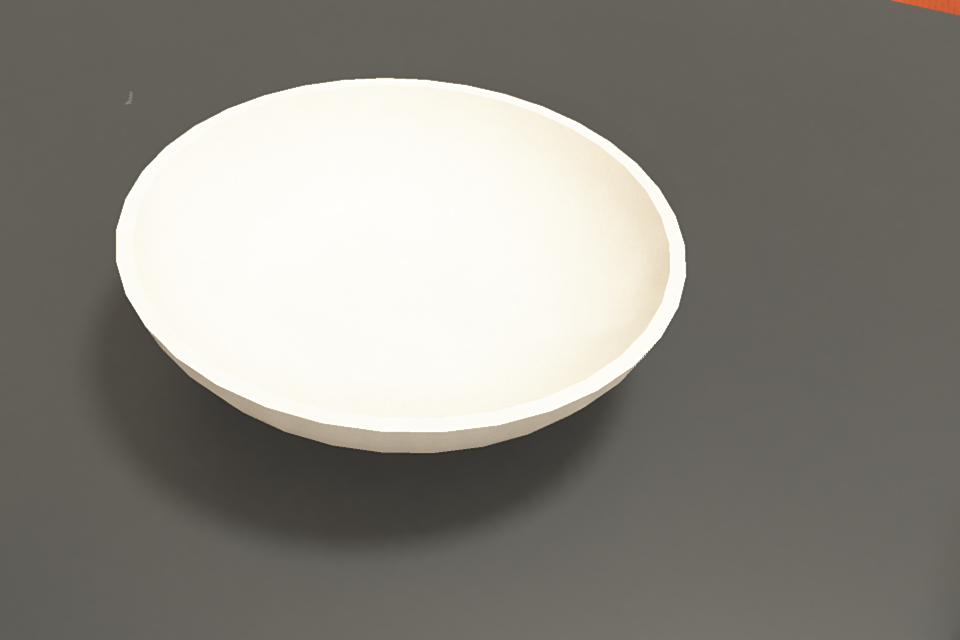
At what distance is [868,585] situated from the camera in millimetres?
193

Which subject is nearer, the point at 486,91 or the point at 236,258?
the point at 236,258

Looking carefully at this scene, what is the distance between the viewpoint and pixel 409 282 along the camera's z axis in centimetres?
23.7

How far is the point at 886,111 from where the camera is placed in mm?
317

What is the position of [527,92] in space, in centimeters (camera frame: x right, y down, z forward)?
(1.3, -6.4, 30.8)

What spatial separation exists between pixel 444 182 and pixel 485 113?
0.061 feet

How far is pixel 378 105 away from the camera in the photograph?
25.3cm

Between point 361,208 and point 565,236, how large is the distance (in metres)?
0.048

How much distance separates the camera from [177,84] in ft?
0.971

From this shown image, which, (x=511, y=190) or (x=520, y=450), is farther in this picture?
(x=511, y=190)

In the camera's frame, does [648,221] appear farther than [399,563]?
Yes

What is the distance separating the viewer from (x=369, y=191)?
25.3 centimetres

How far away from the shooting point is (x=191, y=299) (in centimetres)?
21.5

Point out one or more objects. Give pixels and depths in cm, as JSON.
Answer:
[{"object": "bowl", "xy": [400, 263], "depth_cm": 24.1}]

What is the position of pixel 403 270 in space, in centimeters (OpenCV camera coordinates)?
(-1.7, -1.1, 24.0)

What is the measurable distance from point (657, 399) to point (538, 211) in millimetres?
53

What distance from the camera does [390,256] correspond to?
0.243 meters

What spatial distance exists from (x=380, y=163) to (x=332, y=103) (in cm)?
1.7
